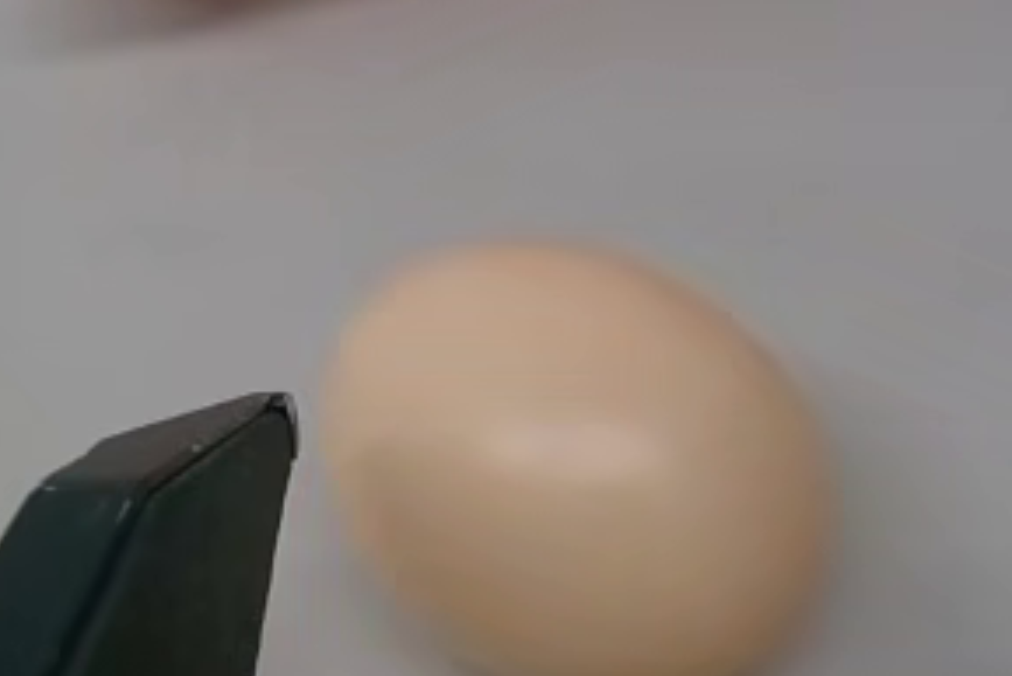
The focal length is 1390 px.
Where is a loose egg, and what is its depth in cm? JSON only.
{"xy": [583, 467], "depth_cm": 11.7}
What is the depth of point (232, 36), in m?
0.19
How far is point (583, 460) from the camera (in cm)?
11.7
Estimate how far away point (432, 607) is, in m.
0.13
